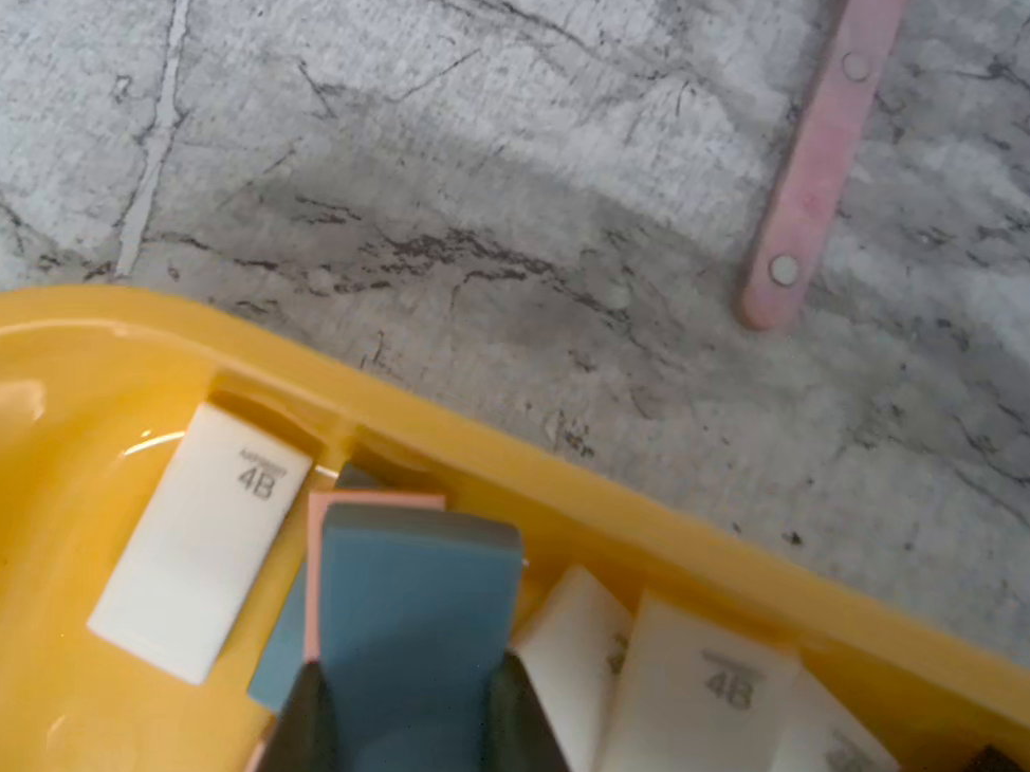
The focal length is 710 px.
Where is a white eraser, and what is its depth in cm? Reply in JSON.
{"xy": [228, 486], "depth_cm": 13.7}
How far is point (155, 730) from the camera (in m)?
0.140
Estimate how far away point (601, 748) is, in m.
0.125
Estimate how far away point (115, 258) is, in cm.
16.2
